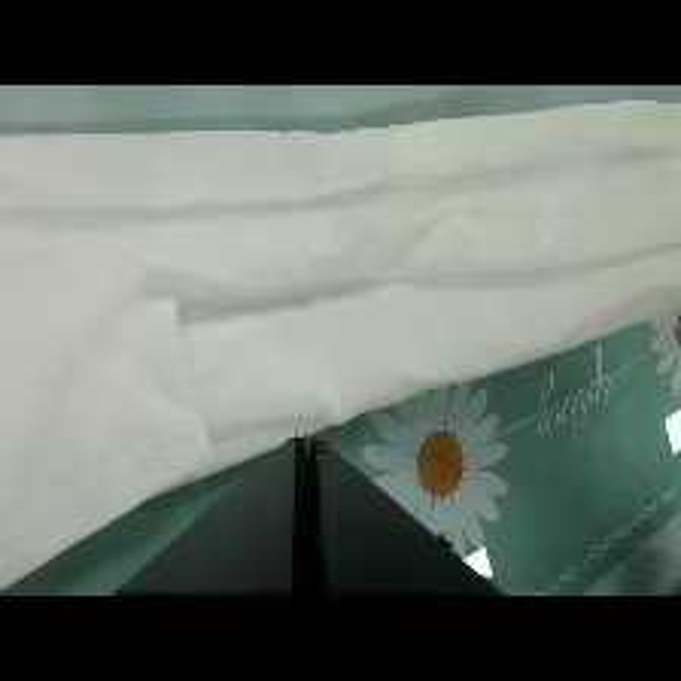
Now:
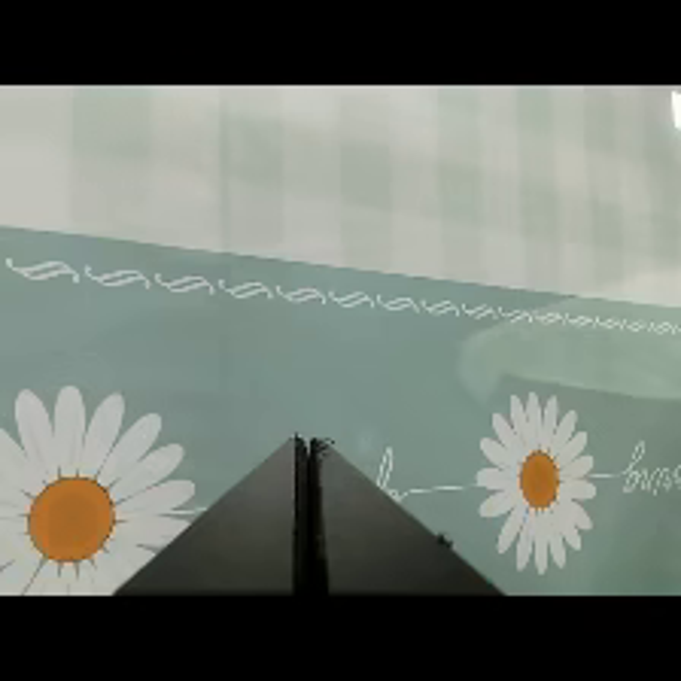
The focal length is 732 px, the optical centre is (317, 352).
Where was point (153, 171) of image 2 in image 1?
out of view
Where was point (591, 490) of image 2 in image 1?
[501, 450]
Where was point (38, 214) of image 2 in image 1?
out of view
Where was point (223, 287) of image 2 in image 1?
out of view
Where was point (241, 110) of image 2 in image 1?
out of view
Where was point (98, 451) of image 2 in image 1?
out of view
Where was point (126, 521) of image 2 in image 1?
out of view
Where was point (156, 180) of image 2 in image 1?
out of view
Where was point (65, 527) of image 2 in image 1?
out of view
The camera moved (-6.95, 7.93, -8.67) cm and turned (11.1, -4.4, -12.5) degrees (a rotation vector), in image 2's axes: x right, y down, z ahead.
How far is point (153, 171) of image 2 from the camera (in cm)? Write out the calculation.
Match in image 1: out of view, so can't triangulate
Estimated depth ≈ 36.2 cm
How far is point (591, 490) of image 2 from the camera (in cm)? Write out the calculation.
Match in image 1: (501, 450)
Lens distortion: small
With the camera's turn undone = (501, 450) rotated by (-11.1, 4.4, 12.5) degrees = (529, 651)
Disparity in y = 651 - 490 = 161 px
Pixels from centre = 651 - 352 = 299 px
Depth = (focal length * move down - pixels from centre * move ahead) / disparity = (732 * 7.93 - 299 * (-8.67)) / 161 = (5804.76 - (-2592.33)) / 161 = 8397.09 / 161 = 52.2 cm
